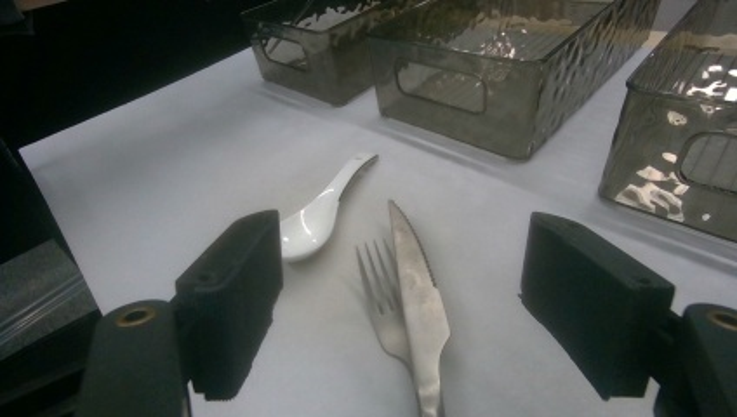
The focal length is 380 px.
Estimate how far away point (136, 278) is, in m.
0.26
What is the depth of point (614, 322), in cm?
7.0
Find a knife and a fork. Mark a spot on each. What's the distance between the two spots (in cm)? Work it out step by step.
Knife: at (426, 320), depth ≈ 18.2 cm
Fork: at (378, 277), depth ≈ 22.5 cm
Offset across the image ≈ 2.6 cm
Depth offset = 22.5 - 18.2 = 4.3 cm
Straight-line distance = √(offset across the image² + depth offset²) = √(2.6² + 4.3²) = 5.0 cm
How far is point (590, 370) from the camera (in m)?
0.08
